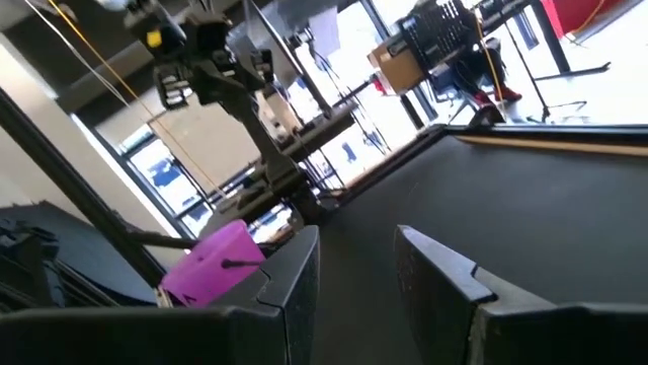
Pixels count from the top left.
### How far into the scene is the cardboard box @ [400, 63], counting from the camera, in metres? Use a full sentence.
From where the picture was taken, the cardboard box @ [400, 63] is about 2.32 m away.

### Can you measure point [87, 27] to point [232, 295], in metres? Use a full sentence.
Between point [87, 27] and point [232, 295], the distance is 4.12 m.

### i need the depth for point [87, 27]
Report lengths in metres. Use a full sentence.
Looking through the camera, point [87, 27] is about 3.11 m away.

### Can you tell me which is farther away, point [194, 113] or point [276, 98]? Use a full sentence.
Between point [276, 98] and point [194, 113], the one that lies farther from the camera is point [194, 113].

### Checking: how far is point [386, 117] from my camera right now, in metres? Use a full sentence.
The distance between the lens and point [386, 117] is 3.73 m.

### Given point [519, 291] and point [77, 269], return the one closer to the camera. Use a full sentence.
Comparing point [519, 291] with point [77, 269], the nearer to the camera is point [519, 291].

### Report the depth value at point [232, 295]. Report lengths in metres. Use a full sentence.
The range from the camera to point [232, 295] is 0.06 m.

